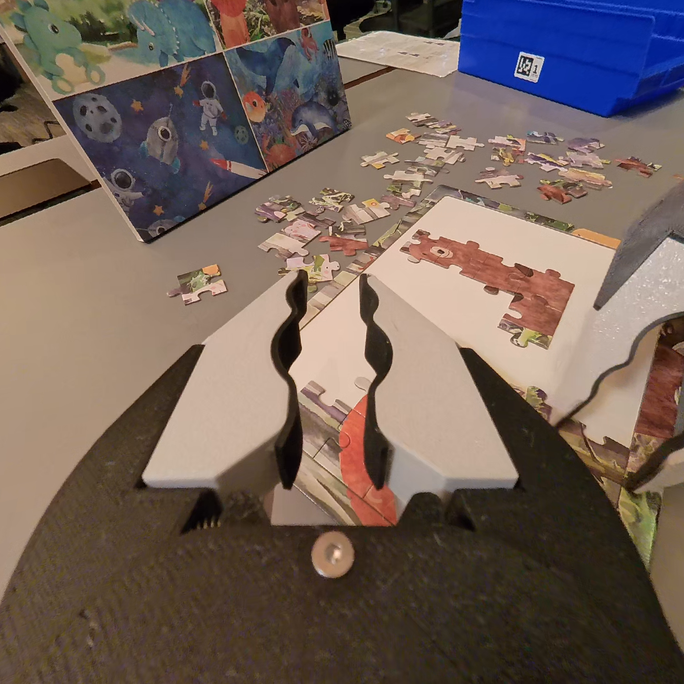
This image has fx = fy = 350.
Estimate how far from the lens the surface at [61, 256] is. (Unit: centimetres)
About 29.2 centimetres.

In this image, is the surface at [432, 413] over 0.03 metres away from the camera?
Yep.

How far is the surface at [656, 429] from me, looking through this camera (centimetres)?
About 19.2 centimetres from the camera.

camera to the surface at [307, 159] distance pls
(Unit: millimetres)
Around 386 millimetres.

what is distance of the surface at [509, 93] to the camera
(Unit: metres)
Looks like 0.497 metres.

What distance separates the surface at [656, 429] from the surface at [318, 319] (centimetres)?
I'd say 19.9 centimetres.

